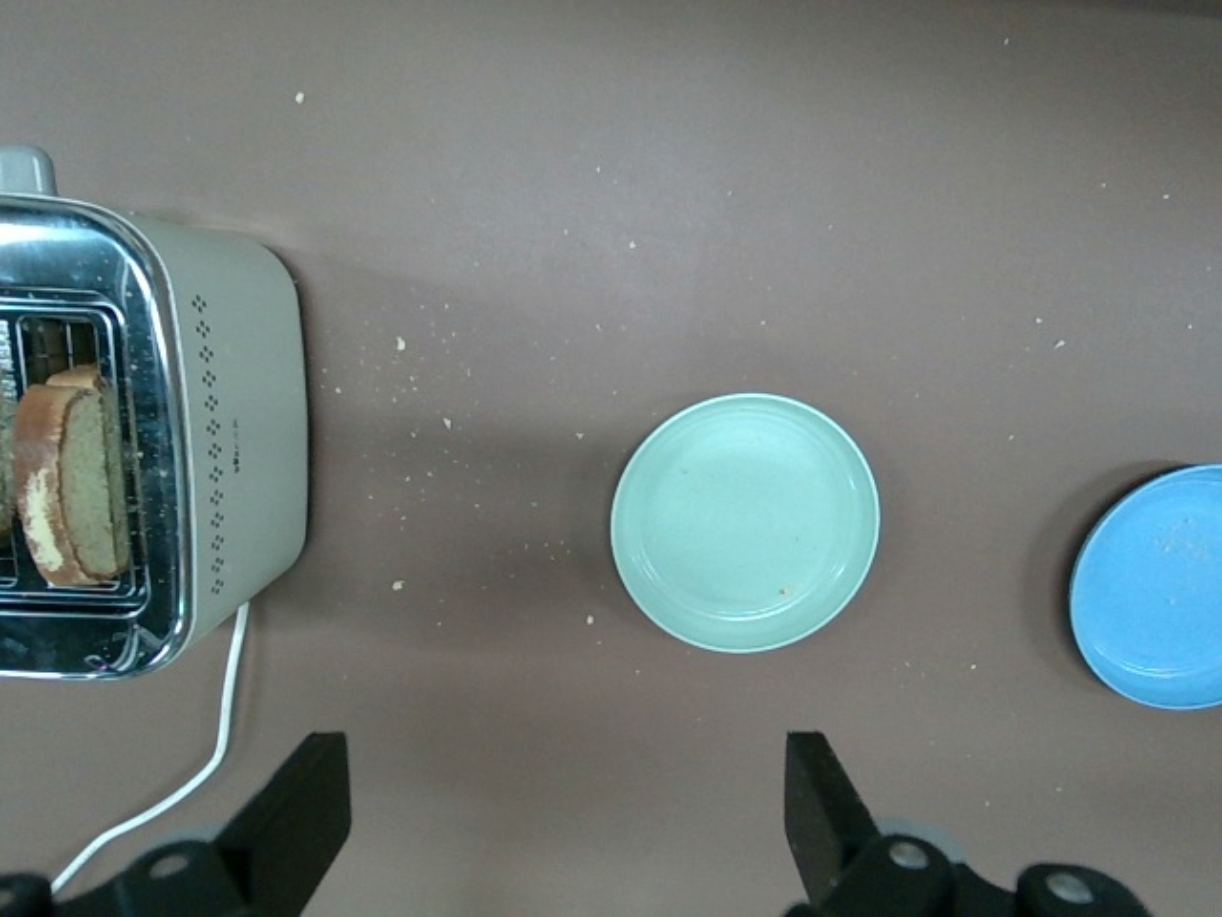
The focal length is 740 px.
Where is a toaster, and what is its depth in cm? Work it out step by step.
Position in the image: (184, 316)
Opposite edges: (153, 218), (153, 669)
Apparent size = 669 − 218 = 451 px
Real size ≈ 23.9 cm
Depth = focal length × real size ÷ apparent size = 740 × 23.9 ÷ 451 = 39.2 cm
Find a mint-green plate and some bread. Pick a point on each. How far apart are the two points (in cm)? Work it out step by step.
Mint-green plate: at (745, 511), depth ≈ 56.4 cm
Bread: at (65, 449), depth ≈ 33.5 cm
Offset across the image ≈ 35.2 cm
Depth offset = 56.4 − 33.5 = 22.9 cm
Straight-line distance = √(offset across the image² + depth offset²) = √(35.2² + 22.9²) = 42.0 cm
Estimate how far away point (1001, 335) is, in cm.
54.4
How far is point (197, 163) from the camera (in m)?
0.510
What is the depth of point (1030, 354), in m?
0.547
